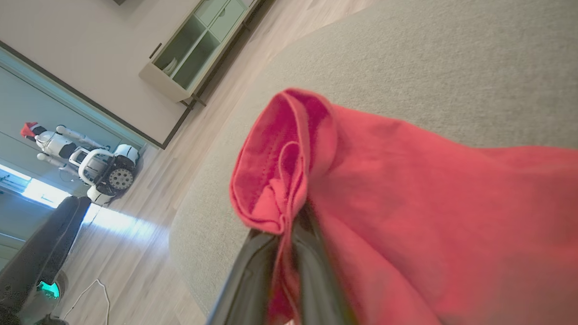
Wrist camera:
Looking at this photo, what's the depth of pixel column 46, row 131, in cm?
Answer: 204 cm
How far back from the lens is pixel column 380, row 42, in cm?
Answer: 27 cm
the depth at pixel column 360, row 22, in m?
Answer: 0.34 m
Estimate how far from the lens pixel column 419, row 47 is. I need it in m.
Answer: 0.22 m
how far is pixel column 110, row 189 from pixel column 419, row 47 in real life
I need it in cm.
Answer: 270 cm
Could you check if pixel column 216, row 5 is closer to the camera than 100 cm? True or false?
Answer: False
